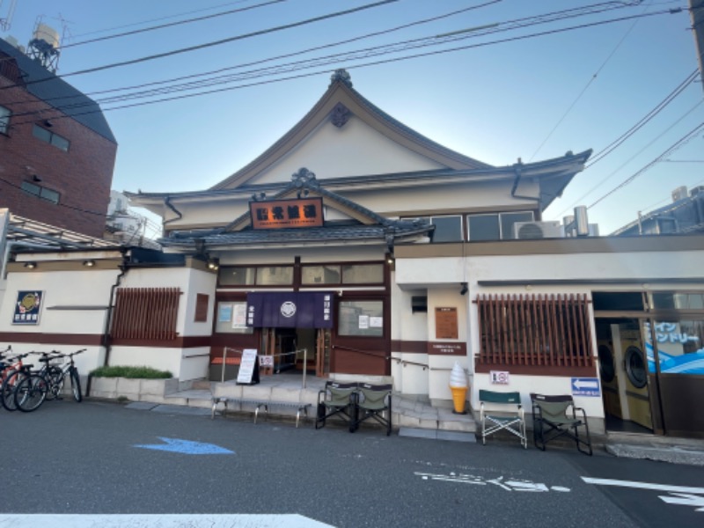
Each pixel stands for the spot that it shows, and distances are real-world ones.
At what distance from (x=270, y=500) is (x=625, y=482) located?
4828mm

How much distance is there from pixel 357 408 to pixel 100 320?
7.92 metres

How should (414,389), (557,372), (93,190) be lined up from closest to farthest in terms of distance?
1. (557,372)
2. (414,389)
3. (93,190)

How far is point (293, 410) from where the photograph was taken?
24.7ft

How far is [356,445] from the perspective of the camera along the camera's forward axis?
598cm

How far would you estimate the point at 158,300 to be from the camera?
31.3 feet

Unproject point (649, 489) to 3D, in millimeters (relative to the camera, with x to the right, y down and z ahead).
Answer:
(3959, 3009, 4531)

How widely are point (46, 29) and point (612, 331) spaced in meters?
36.0

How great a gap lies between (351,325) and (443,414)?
3.34m

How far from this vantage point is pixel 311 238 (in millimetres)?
9250

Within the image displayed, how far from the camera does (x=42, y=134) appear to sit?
19.0m

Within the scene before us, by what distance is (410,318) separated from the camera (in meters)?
9.03

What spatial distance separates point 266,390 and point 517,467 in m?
5.30

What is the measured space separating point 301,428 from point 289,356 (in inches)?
189

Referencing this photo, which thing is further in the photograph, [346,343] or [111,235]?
[111,235]

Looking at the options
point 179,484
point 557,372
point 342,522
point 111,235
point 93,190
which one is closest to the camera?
point 342,522

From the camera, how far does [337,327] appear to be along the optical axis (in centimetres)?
964

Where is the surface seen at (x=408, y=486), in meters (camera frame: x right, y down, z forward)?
(0.73, 2.87, 4.39)

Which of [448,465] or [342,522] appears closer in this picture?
[342,522]

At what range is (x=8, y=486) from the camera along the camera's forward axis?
4059mm

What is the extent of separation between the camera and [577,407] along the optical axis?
21.4 ft

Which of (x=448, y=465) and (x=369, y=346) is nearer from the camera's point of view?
(x=448, y=465)

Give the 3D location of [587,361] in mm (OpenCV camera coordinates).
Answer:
(4574, 1890, 6605)
